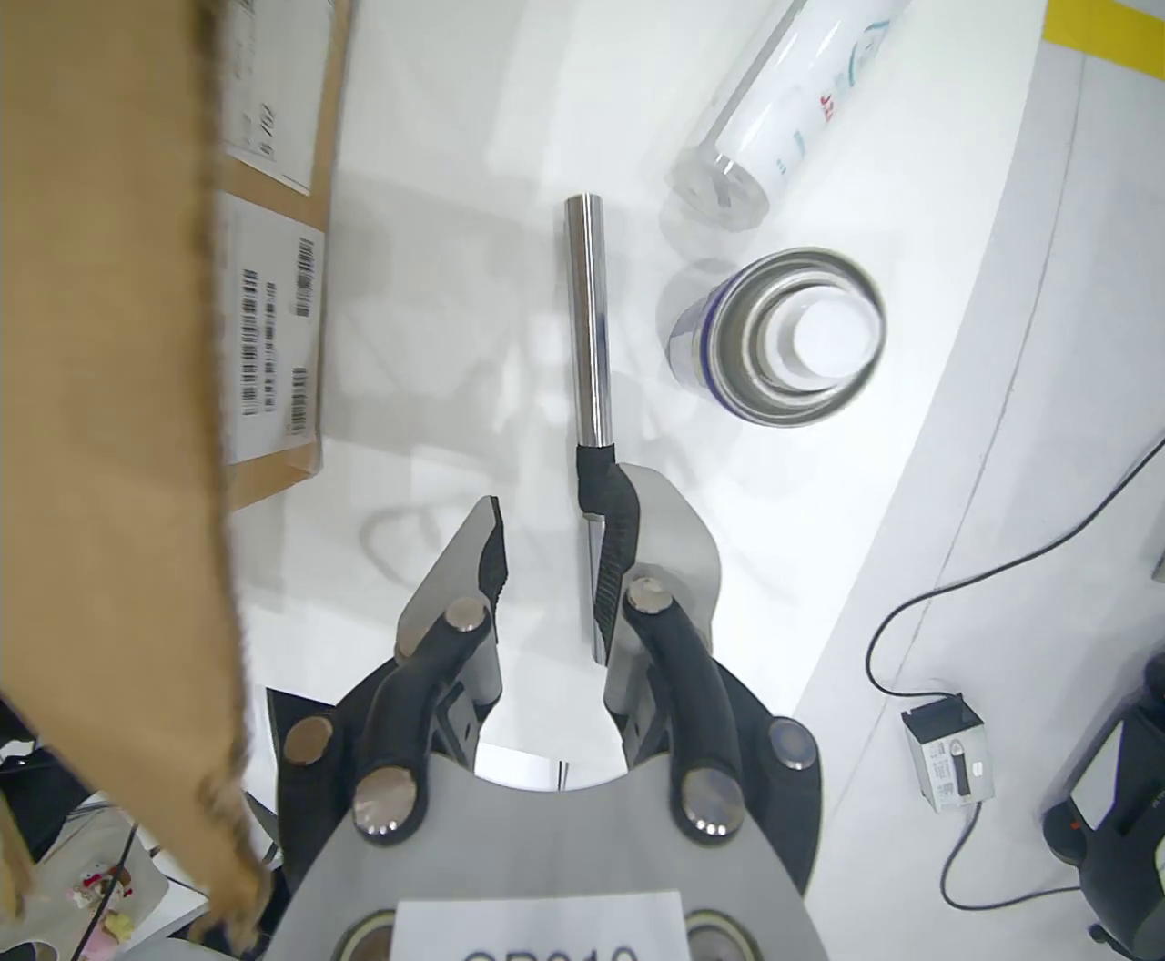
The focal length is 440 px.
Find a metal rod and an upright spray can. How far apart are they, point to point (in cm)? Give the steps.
Metal rod: at (587, 319), depth ≈ 19.5 cm
Upright spray can: at (774, 337), depth ≈ 9.8 cm
Offset in the image plane ≈ 5.6 cm
Depth offset = 19.5 − 9.8 = 9.7 cm
Distance = √(offset in the image plane² + depth offset²) = √(5.6² + 9.7²) = 11.2 cm
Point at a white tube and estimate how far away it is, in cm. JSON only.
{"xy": [792, 100], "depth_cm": 13.2}
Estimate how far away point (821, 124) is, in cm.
13.9
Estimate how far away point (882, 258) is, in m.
0.176
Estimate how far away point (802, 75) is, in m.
0.129
